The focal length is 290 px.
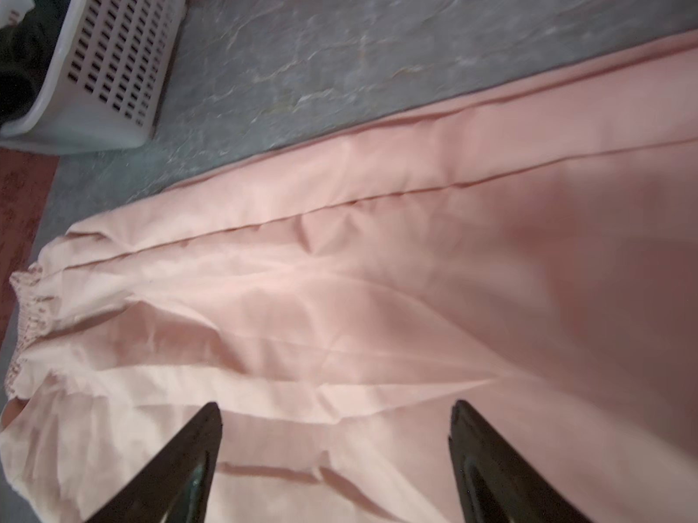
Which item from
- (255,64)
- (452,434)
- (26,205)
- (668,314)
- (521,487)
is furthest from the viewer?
(26,205)

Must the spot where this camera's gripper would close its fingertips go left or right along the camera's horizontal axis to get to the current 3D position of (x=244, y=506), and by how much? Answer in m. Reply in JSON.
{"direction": "left", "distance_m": 0.055}

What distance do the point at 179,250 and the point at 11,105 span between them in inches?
8.79

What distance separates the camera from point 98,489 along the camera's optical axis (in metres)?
0.191

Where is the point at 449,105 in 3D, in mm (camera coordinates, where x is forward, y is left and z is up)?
(186, -62, 91)

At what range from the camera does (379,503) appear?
0.157 m

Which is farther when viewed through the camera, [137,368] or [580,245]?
[137,368]

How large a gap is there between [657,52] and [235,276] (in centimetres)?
25.4

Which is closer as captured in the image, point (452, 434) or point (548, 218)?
point (452, 434)

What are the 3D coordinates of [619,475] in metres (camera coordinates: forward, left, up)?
(0.130, -0.110, -0.082)

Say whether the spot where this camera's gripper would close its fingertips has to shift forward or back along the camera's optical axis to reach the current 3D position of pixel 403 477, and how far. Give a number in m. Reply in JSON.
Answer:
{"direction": "forward", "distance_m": 0.054}

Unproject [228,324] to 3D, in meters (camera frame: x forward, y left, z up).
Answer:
(0.212, 0.089, -0.043)

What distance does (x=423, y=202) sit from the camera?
0.546ft

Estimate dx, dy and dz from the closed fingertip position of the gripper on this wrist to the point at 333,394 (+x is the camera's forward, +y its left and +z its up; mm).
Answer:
(79, 3, -25)

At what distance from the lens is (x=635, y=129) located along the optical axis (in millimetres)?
145

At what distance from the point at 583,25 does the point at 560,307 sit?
14.1 cm

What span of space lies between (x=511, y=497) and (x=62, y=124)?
0.397 metres

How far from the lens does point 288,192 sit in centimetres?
17.9

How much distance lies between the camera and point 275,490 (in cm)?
17.0

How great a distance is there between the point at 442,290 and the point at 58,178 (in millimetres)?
617

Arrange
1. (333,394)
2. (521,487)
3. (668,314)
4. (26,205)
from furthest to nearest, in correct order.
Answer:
(26,205) → (333,394) → (668,314) → (521,487)

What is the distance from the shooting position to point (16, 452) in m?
0.208

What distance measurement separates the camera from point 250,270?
197mm

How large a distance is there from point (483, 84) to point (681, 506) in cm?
20.0

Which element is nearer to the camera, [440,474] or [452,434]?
[452,434]

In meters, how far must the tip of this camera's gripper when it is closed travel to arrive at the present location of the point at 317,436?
0.095

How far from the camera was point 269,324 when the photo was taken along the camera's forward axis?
0.657ft
